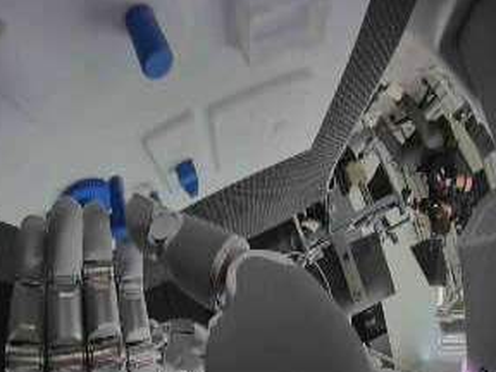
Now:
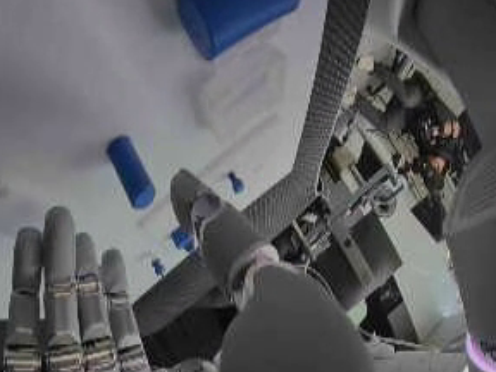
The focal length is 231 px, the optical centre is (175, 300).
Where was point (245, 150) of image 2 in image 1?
[271, 96]
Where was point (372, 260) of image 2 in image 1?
[367, 281]
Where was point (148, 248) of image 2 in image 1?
[149, 178]
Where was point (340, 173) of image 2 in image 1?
[349, 187]
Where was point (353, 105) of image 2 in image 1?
[374, 129]
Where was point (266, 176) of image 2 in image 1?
[284, 141]
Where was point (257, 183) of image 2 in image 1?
[274, 145]
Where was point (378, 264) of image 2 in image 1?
[372, 285]
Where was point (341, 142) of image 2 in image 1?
[357, 157]
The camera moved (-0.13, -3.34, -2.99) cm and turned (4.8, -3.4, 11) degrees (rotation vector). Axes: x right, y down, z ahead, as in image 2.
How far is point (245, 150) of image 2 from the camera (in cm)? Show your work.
Same point in image 1: (271, 96)
Lens distortion: too large to triangulate
Depth by eye ~ 21.7 cm
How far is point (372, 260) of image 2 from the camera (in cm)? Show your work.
Same point in image 1: (367, 281)
Lens distortion: too large to triangulate
Depth by eye ~ 102.0 cm
